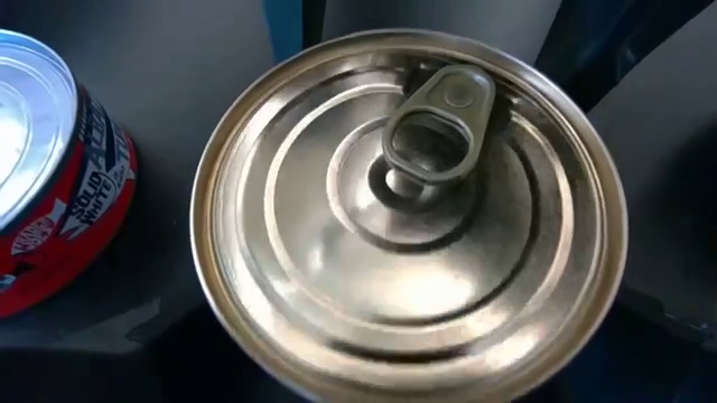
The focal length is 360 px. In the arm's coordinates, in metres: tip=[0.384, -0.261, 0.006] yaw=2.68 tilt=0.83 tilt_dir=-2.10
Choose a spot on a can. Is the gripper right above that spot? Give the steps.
Can: at (409, 213)
Going straight down, the gripper lands at: (395, 268)
Gap right in the picture ≈ -0.001 m
Gap up in the picture ≈ 0.003 m
Picture right, in the arm's axes = (cos(yaw), sin(yaw)) = (cos(2.68), sin(2.68)) = (-0.895, 0.445)
Picture up, in the arm's axes = (-sin(yaw), cos(yaw)) = (-0.445, -0.895)
Move = gap right × picture right + gap up × picture up = -0.001 × (-0.895, 0.445) + 0.003 × (-0.445, -0.895) = (0.000, -0.003) m
Target = tip + move = (0.384, -0.261) + (0.000, -0.003) = (0.384, -0.264) m
Distance to move = √(0.000² + (-0.003)²) = 0.003 m
Lined up (within 0.02 m)? 0.003 < 0.02, so yes
